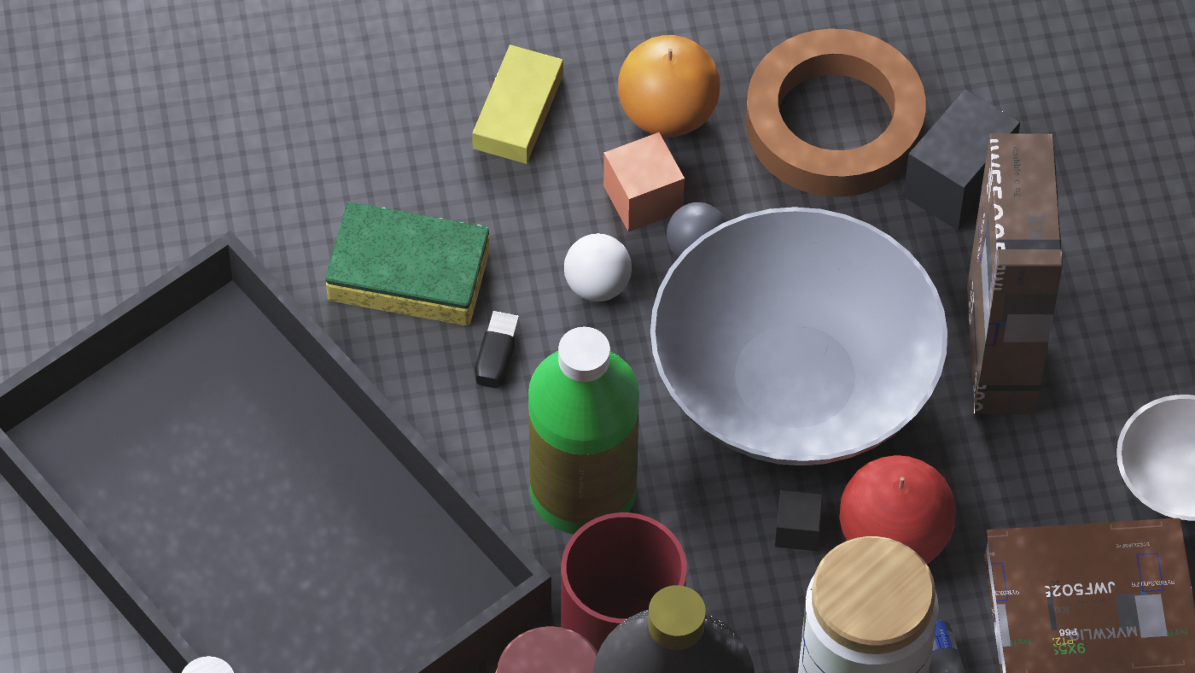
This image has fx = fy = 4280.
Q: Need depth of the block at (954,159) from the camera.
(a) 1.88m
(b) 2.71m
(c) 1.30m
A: b
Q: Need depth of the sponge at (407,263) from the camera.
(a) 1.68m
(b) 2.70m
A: b
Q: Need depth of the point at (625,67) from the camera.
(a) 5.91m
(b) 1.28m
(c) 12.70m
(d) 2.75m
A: d
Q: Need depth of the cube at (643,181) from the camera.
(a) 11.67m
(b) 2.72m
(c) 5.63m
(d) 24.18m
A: b
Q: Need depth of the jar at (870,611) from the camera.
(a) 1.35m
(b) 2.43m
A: b
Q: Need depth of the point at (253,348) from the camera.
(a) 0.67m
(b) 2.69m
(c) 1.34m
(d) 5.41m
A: b
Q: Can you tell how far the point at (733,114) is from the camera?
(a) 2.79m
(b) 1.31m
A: a
